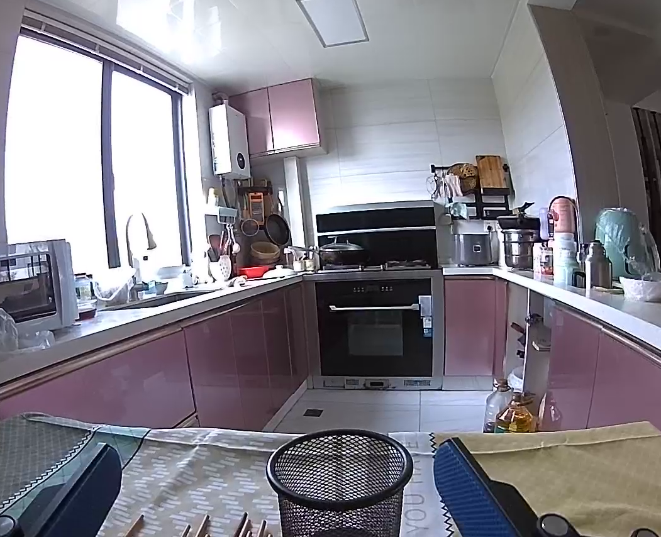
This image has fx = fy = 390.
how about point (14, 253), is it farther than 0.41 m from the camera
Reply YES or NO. YES
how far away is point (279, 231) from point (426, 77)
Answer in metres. approx 1.74 m
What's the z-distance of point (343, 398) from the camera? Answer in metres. 2.35 m or so.
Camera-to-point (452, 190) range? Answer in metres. Somewhere near 2.74 m.
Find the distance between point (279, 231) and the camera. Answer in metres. That's 3.02 m.
